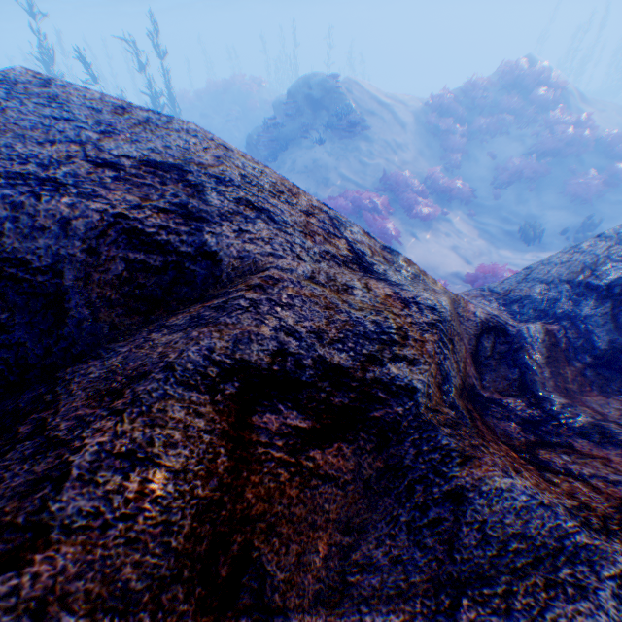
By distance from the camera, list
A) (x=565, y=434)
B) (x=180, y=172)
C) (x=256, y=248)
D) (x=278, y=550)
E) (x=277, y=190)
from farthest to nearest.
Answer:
(x=565, y=434) → (x=277, y=190) → (x=180, y=172) → (x=256, y=248) → (x=278, y=550)

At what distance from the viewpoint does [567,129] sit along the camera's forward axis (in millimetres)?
13195

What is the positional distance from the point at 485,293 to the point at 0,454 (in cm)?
466

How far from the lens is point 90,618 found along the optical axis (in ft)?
2.38

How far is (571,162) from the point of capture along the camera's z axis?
43.9 ft

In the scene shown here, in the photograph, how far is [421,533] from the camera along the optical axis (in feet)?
3.92

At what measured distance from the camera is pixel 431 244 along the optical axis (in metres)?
11.5

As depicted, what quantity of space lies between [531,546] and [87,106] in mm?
3039

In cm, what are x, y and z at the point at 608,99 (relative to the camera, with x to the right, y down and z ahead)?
(3080, -2186, 3216)

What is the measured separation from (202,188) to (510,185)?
646 inches

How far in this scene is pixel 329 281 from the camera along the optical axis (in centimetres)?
162

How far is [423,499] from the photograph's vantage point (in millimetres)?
1249

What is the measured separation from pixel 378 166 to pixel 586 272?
11.6 m

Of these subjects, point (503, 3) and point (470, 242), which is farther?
point (503, 3)

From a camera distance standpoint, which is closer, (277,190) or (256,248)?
(256,248)

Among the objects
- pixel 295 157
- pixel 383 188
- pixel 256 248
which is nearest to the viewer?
pixel 256 248

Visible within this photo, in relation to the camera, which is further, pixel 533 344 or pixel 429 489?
pixel 533 344

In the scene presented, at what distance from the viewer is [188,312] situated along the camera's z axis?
1412mm

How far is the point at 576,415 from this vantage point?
2.40 metres

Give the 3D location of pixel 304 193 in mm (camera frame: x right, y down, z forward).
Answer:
(-44, -820, 2178)

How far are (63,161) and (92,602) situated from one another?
1.74 m

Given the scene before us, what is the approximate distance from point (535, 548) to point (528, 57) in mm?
22351

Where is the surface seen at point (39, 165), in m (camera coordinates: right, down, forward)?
(-1.27, -0.68, 1.45)
